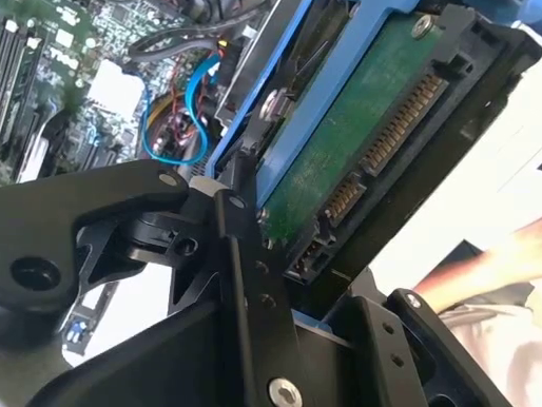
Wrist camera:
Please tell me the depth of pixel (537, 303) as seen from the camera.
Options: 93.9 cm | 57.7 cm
93.9 cm
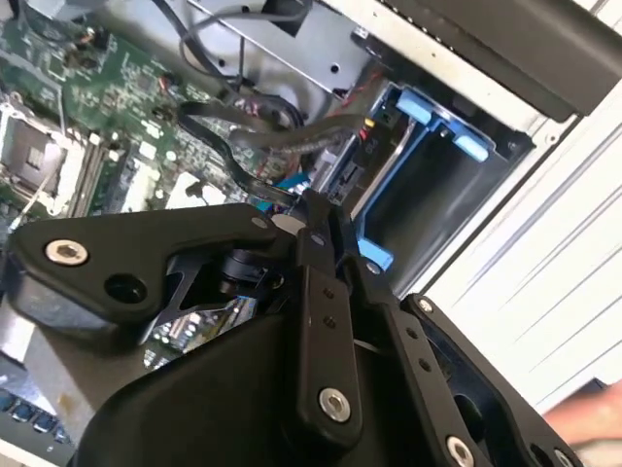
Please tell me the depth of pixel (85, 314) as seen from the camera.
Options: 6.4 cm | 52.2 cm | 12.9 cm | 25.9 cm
6.4 cm
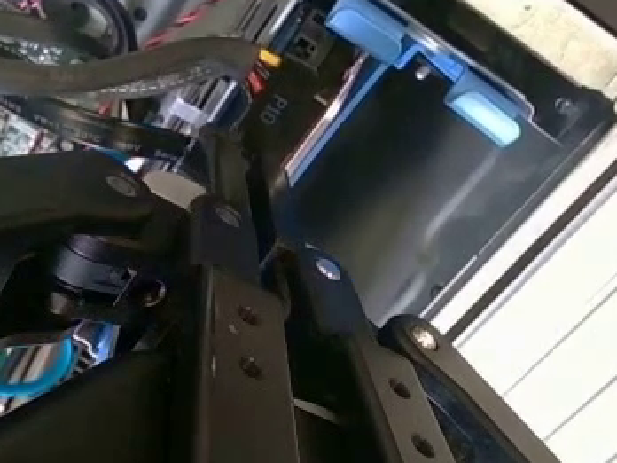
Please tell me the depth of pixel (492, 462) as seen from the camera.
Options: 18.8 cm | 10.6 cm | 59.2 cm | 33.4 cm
10.6 cm
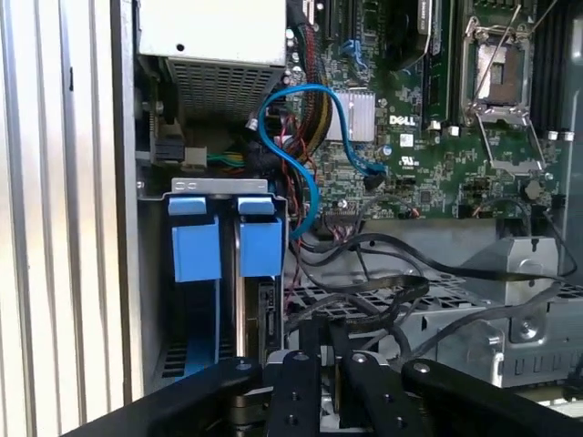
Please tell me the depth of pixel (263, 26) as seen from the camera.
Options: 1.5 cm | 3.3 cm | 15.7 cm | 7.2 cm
15.7 cm
